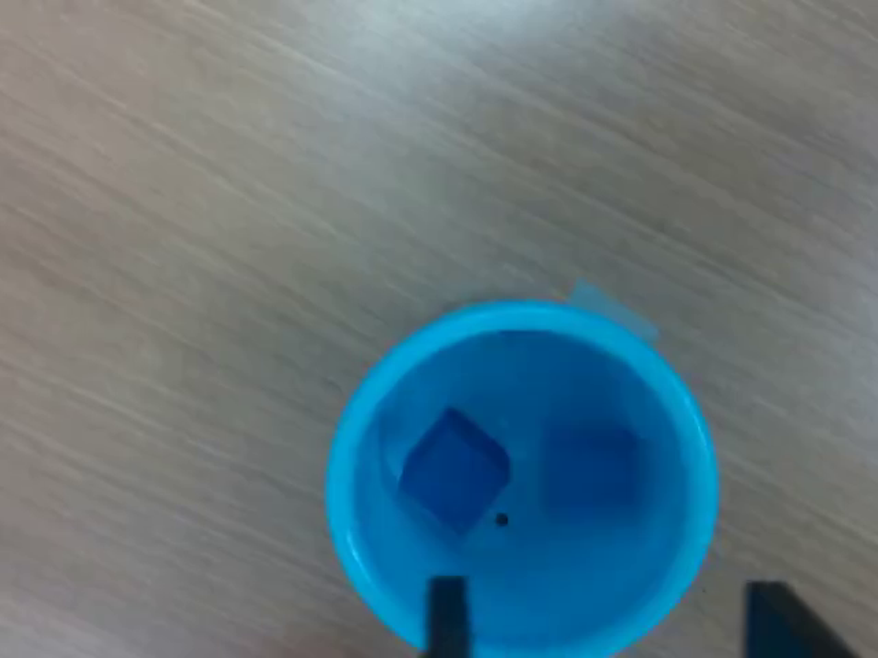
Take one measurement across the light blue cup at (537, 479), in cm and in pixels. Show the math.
Physical span ≈ 9.9 cm
Opposite edges: (327, 479), (716, 479)
Apparent span = 716 - 327 = 389 px
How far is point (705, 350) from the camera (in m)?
0.282
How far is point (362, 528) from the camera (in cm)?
22.6
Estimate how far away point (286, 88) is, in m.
0.270
